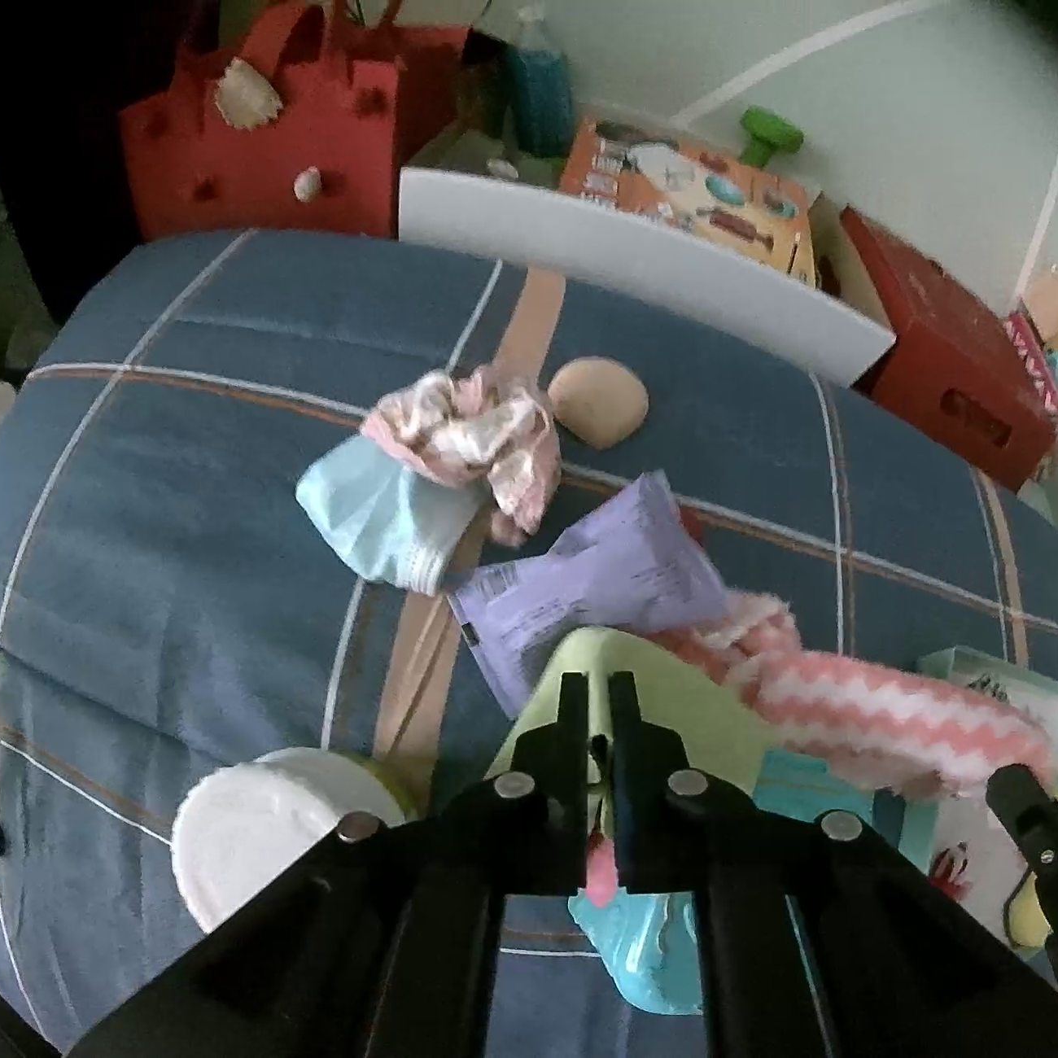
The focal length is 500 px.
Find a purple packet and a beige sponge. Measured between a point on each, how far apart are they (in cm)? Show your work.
Purple packet: pixel (592, 587), depth ~ 17.5 cm
Beige sponge: pixel (601, 400), depth ~ 24.0 cm
Difference across the image ~ 8.9 cm
Depth difference = 24.0 - 17.5 = 6.5 cm
Distance = sqrt(difference across the image**2 + depth difference**2) = sqrt(8.9**2 + 6.5**2) = 11.0 cm
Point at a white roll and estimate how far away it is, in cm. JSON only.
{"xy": [259, 823], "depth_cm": 7.6}
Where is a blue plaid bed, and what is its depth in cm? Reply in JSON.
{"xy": [185, 456], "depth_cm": 17.8}
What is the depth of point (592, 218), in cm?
28.6
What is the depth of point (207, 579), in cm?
16.6
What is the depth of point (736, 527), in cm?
25.2
